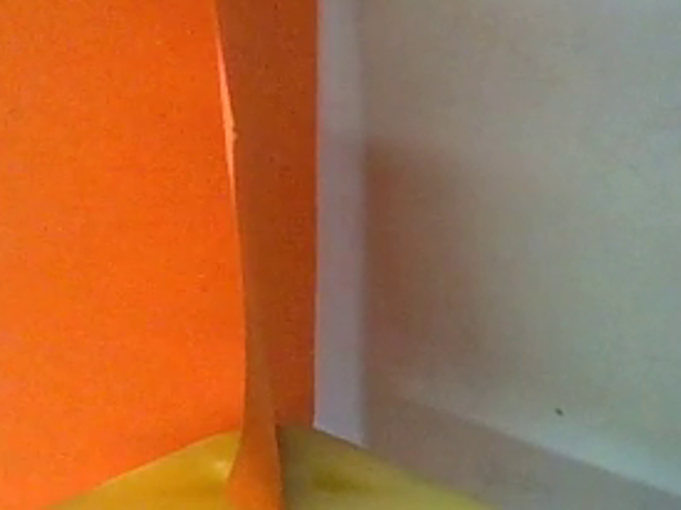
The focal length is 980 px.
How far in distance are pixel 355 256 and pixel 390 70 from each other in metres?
0.023

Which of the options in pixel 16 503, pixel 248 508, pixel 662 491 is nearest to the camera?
pixel 248 508

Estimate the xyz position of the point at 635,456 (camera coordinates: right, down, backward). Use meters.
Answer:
(0.029, 0.019, -0.101)

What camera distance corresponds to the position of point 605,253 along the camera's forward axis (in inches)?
3.67

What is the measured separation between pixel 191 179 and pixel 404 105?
0.024 m

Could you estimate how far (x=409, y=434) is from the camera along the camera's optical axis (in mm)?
117

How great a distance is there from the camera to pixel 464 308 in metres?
0.105

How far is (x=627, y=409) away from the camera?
0.099 metres

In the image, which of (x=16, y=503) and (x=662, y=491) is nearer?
(x=662, y=491)

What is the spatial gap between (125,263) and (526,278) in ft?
0.147

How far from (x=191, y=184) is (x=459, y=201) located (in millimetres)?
28

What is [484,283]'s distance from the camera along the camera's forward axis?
0.335 feet

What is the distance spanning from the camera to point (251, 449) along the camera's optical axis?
8.6 cm

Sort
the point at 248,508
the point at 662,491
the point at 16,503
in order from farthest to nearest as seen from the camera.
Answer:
the point at 16,503 → the point at 662,491 → the point at 248,508

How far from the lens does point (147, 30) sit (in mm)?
100

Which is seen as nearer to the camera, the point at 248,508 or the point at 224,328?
the point at 248,508

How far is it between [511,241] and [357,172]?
0.059 ft

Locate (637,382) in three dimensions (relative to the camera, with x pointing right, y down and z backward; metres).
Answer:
(0.028, 0.012, -0.097)

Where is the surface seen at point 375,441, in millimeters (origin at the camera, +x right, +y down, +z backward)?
(4, 22, -121)

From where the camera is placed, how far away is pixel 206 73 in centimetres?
9.9

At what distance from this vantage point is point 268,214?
0.088 metres

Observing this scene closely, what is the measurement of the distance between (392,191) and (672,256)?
29mm

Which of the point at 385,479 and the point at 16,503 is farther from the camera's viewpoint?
the point at 16,503
